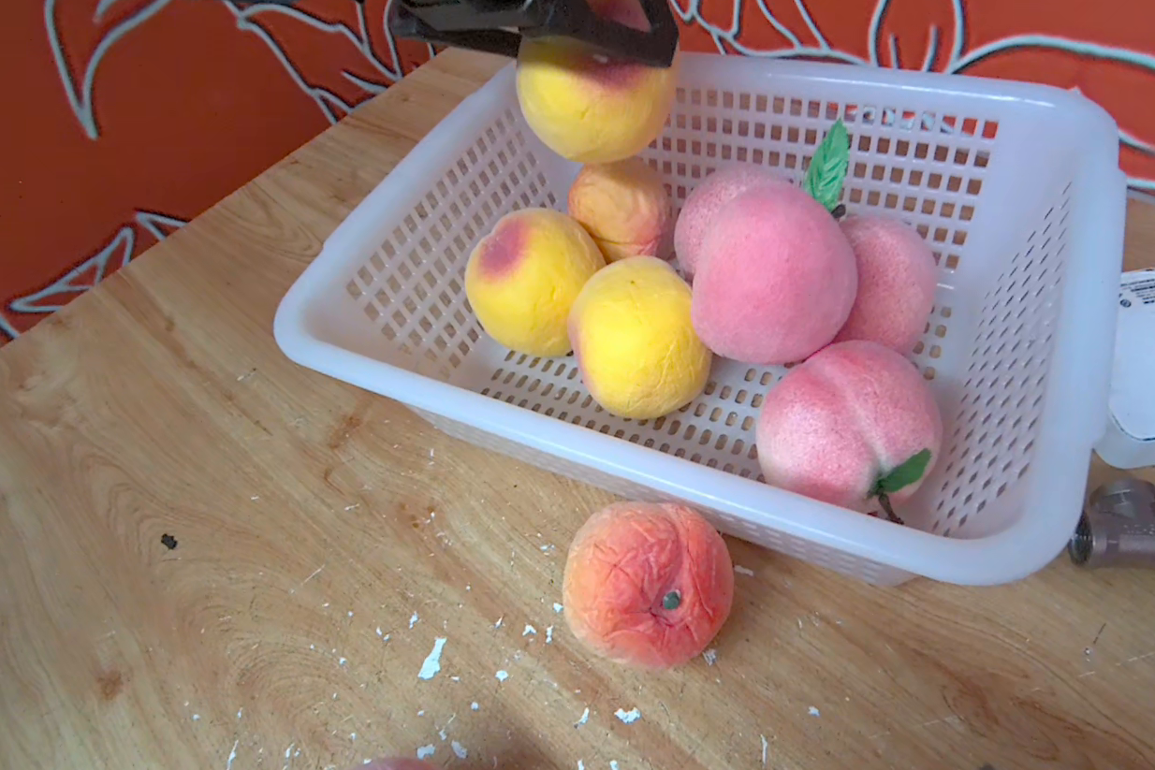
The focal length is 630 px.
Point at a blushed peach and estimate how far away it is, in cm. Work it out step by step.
Location: (650, 572)
Edges: (563, 582), (732, 587)
Apparent span = √((732 - 563)² + (587 - 582)²) = 169 px
Physical span ≈ 6.9 cm
Distance from the camera = focal length · physical span / apparent span = 630 · 6.9 / 169 = 25.7 cm
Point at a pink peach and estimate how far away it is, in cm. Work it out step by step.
Location: (850, 415)
Edges: (805, 361), (876, 483)
Apparent span = √((876 - 805)² + (483 - 361)²) = 141 px
Physical span ≈ 5.9 cm
Distance from the camera = focal length · physical span / apparent span = 630 · 5.9 / 141 = 26.4 cm
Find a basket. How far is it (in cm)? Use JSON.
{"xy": [981, 158], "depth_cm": 33.8}
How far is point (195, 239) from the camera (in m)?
0.542
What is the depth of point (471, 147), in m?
0.385
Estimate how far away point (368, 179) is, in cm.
55.7
